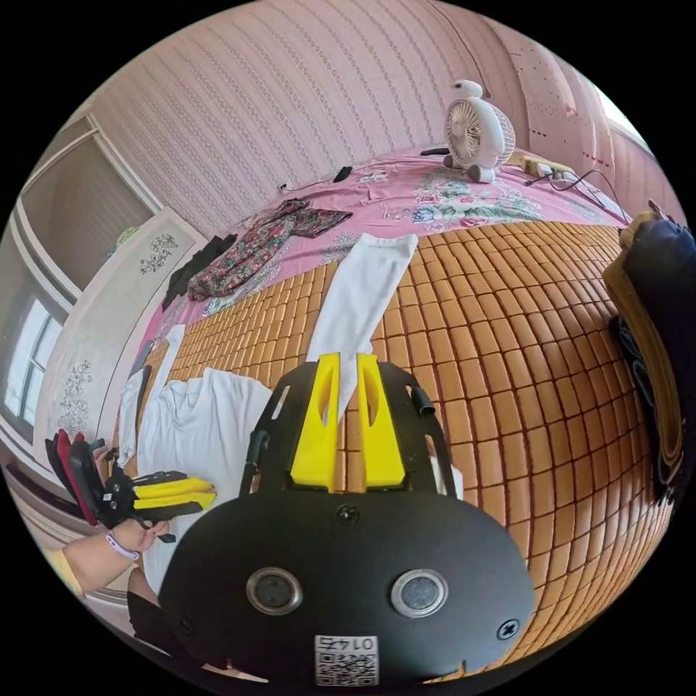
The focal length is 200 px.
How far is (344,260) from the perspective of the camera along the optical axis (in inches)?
12.35

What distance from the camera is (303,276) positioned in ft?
1.178

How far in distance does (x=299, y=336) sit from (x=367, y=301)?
10.5 cm

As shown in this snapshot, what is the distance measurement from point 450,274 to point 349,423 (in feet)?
0.721

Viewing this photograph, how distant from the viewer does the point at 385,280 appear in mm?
265

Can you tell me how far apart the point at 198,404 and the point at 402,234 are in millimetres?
469

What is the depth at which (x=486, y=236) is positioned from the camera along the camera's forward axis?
244 mm

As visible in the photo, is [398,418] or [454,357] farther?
[454,357]

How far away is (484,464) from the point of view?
0.423ft

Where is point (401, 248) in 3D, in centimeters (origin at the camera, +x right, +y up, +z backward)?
(8.1, 16.6, -28.6)

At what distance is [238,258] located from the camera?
0.503 m

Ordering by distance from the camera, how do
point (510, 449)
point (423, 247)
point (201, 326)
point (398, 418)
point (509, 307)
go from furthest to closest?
point (201, 326)
point (423, 247)
point (509, 307)
point (510, 449)
point (398, 418)

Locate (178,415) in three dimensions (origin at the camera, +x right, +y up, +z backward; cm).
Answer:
(-33.7, -11.9, -30.8)

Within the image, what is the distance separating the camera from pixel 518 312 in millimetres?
175

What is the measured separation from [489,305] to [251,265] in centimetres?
52.3

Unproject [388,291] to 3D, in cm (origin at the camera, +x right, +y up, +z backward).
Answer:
(5.1, 8.3, -25.4)

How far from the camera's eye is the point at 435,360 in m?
0.190

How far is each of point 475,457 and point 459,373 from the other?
7.6 cm

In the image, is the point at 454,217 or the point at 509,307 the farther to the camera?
the point at 454,217

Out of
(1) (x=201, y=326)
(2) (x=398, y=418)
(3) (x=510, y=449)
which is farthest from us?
(1) (x=201, y=326)

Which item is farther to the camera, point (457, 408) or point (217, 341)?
point (217, 341)

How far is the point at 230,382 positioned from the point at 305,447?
0.262m

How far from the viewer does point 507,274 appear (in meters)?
0.200
